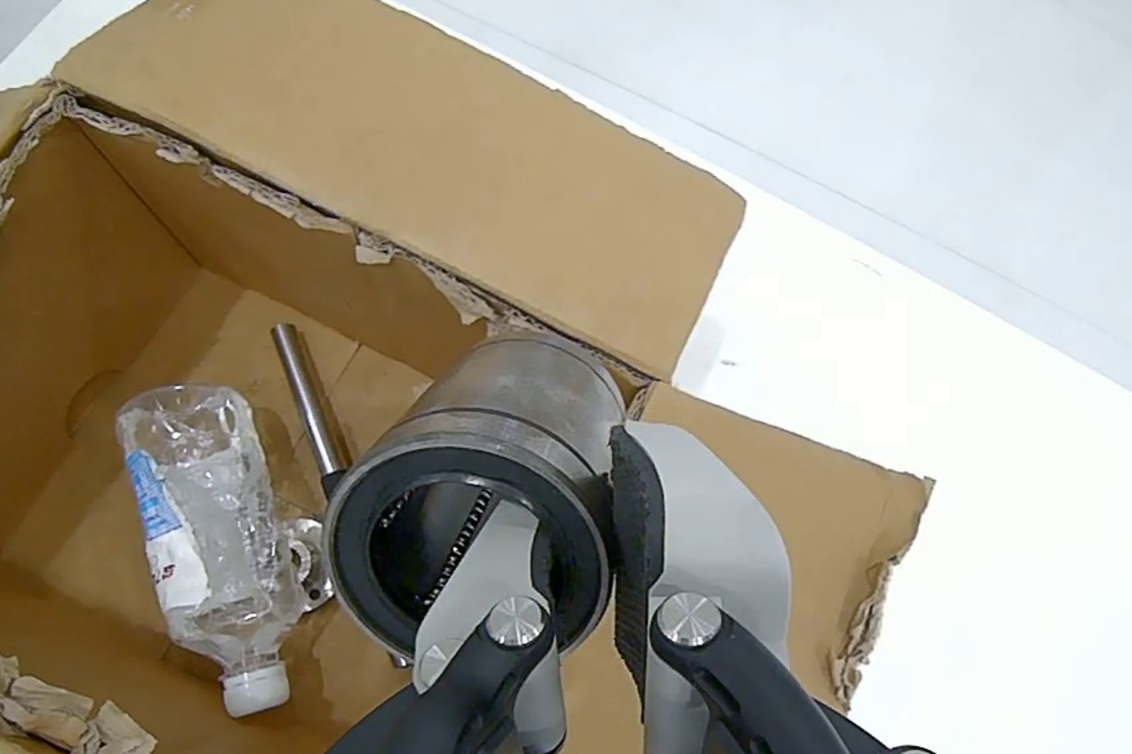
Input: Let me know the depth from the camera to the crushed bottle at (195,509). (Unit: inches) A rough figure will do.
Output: 13
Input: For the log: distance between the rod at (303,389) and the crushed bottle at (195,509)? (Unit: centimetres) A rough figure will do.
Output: 9
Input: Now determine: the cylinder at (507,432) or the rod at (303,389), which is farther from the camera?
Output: rod
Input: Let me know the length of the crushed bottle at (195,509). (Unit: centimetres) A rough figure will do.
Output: 18
